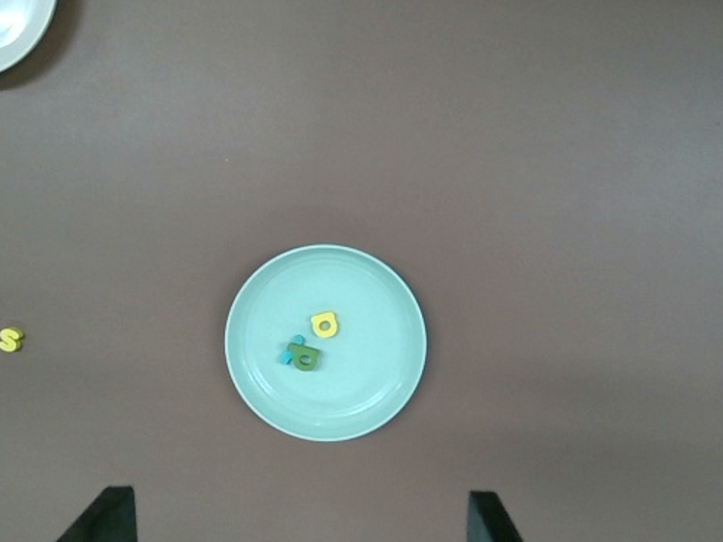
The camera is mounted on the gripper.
Does this frame include the dark green letter? -> Yes.
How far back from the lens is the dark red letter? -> Dark red letter not visible.
Find a yellow letter and give the pixel. -> column 323, row 325
